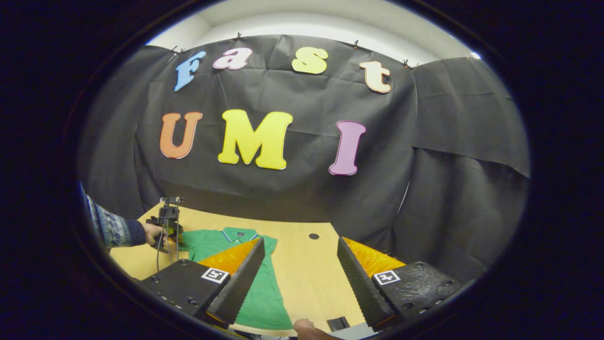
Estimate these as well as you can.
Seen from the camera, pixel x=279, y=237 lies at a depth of 68.6 cm.
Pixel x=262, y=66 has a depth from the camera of 62.6 cm.
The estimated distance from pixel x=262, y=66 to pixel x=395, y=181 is 109.2 cm.
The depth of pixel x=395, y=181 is 78.1 cm.
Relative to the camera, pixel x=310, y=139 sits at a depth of 73.5 cm.
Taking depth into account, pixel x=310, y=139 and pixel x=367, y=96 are 45.9 cm apart.
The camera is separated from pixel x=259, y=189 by 75.3 cm.
